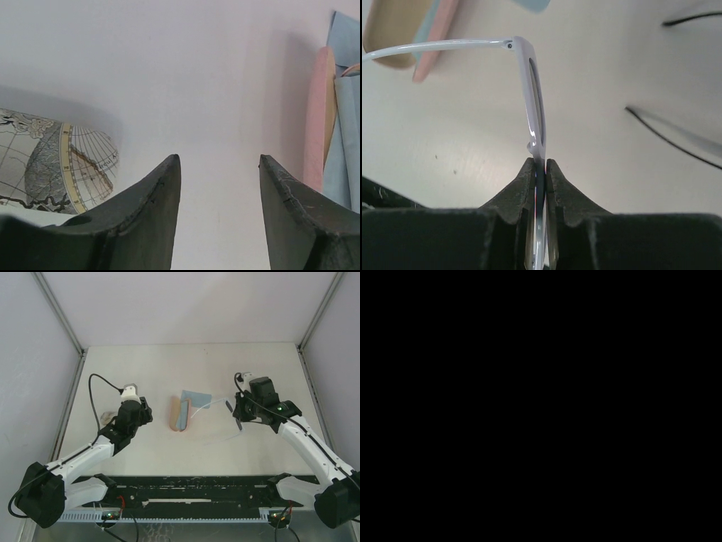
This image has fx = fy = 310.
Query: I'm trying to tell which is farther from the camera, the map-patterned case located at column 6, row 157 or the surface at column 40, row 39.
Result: the surface at column 40, row 39
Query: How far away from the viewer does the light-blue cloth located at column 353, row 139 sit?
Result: approx. 25.2 cm
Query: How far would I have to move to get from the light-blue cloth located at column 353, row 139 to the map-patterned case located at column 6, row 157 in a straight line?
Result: approx. 26.5 cm
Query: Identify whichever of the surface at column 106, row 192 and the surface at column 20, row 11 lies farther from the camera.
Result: the surface at column 20, row 11
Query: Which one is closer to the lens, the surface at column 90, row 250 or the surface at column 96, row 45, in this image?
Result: the surface at column 90, row 250
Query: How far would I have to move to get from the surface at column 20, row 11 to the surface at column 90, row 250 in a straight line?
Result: approx. 26.7 cm
